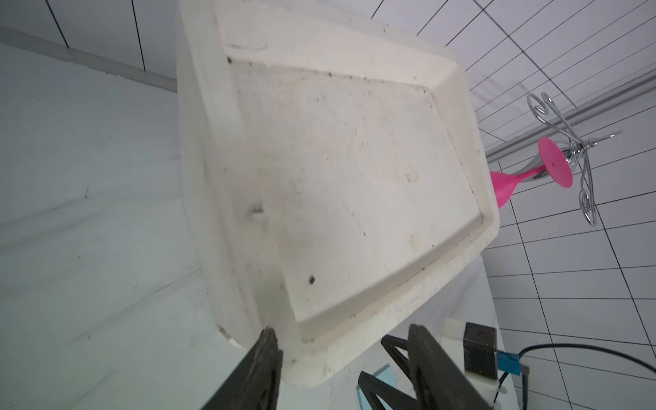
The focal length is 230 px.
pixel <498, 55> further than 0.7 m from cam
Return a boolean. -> False
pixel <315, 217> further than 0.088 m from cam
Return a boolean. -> True
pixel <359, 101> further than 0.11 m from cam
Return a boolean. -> True
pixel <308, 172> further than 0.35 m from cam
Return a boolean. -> False
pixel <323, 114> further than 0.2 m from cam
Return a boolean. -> False
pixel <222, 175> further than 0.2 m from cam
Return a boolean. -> False
